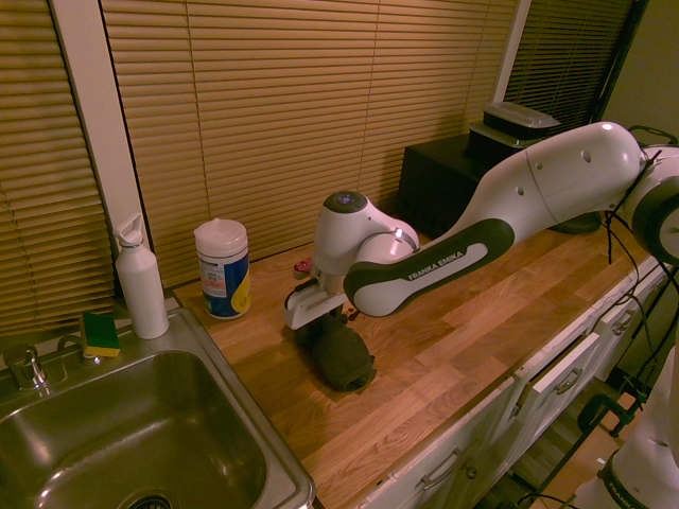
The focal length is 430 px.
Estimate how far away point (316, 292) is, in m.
0.766
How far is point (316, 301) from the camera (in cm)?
78.4
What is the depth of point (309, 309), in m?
0.779
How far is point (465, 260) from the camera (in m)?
0.571
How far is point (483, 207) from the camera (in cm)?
55.7
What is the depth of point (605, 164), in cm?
49.6
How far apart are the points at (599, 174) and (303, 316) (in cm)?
51.0
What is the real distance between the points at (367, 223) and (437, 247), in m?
0.142
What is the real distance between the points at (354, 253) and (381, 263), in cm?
9.6
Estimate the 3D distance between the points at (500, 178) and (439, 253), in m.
0.126
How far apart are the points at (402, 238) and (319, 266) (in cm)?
15.5
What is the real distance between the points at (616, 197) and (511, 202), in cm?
12.7
